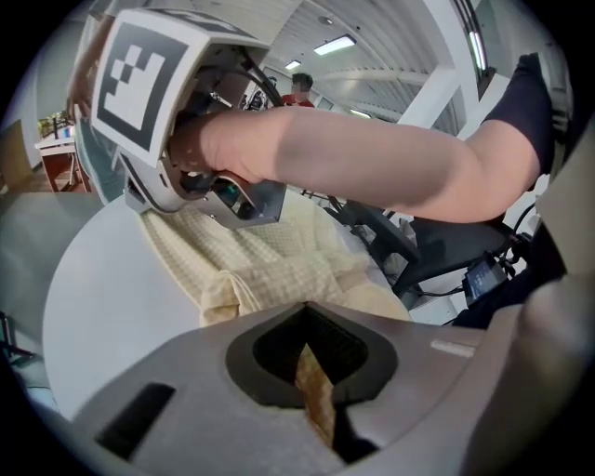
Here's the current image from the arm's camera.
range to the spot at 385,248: 13 inches.
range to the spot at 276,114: 3 inches.
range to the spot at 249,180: 4 inches.
